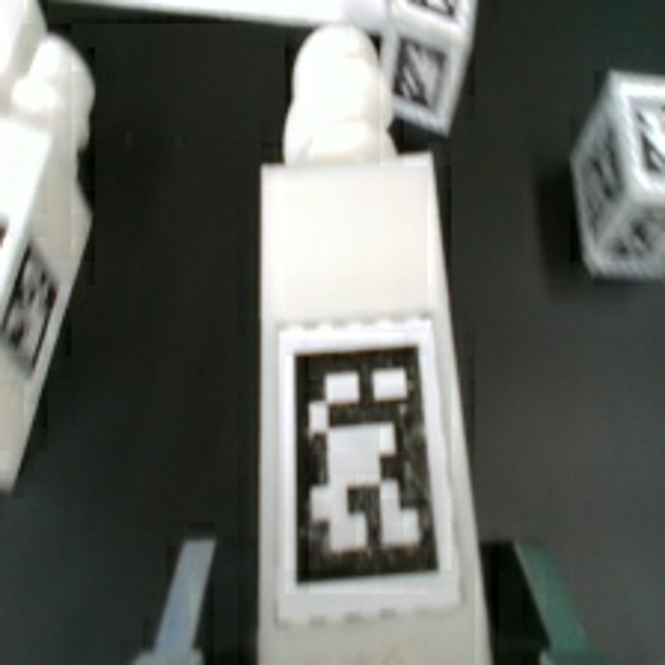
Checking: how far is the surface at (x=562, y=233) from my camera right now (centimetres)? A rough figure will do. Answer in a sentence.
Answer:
From the lens, the surface at (x=562, y=233) is about 19 centimetres away.
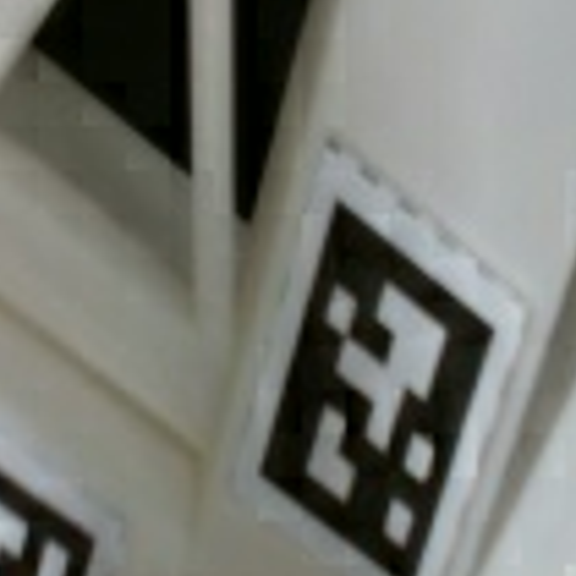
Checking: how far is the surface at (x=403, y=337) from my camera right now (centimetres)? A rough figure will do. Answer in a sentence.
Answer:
From the lens, the surface at (x=403, y=337) is about 9 centimetres away.
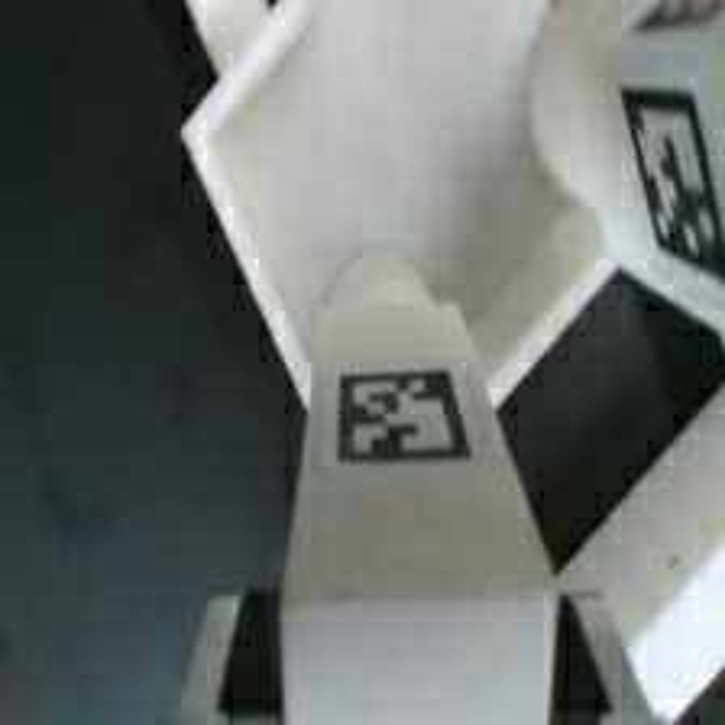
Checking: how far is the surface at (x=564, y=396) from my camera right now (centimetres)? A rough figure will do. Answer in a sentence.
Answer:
From the lens, the surface at (x=564, y=396) is about 15 centimetres away.
